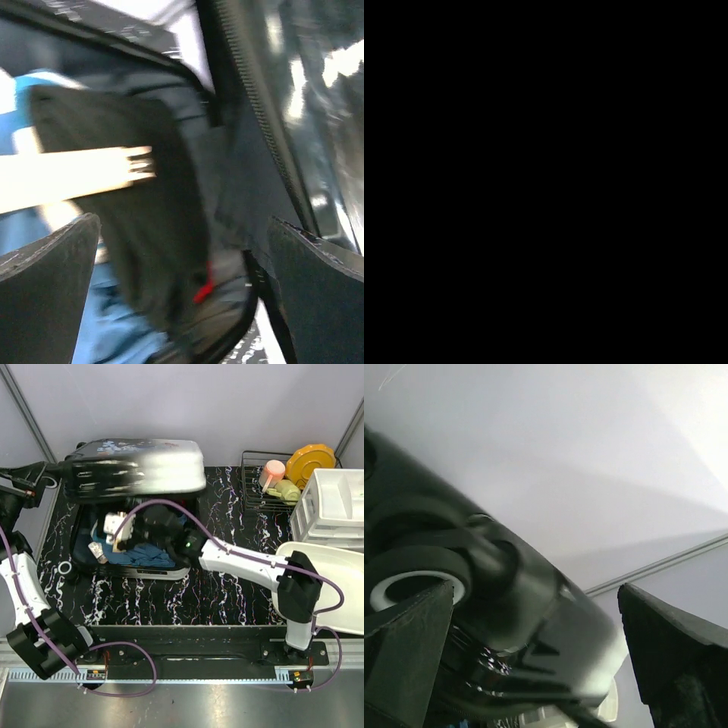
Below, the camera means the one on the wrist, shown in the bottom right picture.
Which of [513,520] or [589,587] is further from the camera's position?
[589,587]

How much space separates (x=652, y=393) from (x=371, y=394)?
0.47m

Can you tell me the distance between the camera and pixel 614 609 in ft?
3.71

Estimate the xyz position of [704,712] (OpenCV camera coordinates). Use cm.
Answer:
(4.0, 4.2, 7.4)

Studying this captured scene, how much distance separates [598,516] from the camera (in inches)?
31.43

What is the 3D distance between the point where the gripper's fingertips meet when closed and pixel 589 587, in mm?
1025

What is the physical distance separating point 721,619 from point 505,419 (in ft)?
2.97

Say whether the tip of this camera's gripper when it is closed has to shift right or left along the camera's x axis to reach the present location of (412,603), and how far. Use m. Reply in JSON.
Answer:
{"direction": "left", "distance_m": 0.043}

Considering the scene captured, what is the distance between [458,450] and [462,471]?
50 millimetres

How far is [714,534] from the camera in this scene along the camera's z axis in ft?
3.40

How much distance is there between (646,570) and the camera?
1105 millimetres

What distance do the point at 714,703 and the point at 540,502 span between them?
25.88 inches

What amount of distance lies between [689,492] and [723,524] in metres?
0.29

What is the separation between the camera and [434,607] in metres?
0.12

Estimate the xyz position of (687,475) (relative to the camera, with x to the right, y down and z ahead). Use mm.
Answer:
(353, -176, 742)

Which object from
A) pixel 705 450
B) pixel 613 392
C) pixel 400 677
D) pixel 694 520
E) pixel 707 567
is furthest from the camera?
pixel 707 567

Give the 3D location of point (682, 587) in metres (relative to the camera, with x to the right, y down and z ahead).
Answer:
(0.484, 0.147, 1.055)

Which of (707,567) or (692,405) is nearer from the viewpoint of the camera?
(692,405)

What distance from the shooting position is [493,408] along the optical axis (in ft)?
1.63

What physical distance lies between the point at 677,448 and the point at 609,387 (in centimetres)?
24.3

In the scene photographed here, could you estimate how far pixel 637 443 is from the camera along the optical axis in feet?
2.05

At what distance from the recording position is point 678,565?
1.09 m

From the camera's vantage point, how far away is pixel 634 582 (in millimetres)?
1125

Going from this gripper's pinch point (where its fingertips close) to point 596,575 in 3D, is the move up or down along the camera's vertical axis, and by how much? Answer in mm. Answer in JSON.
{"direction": "down", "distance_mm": 89}

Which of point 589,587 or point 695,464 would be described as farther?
point 589,587

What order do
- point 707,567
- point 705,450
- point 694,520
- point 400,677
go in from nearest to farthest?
point 400,677, point 705,450, point 694,520, point 707,567

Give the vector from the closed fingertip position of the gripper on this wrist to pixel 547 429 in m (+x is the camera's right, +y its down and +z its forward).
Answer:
(0.009, -0.238, 0.404)
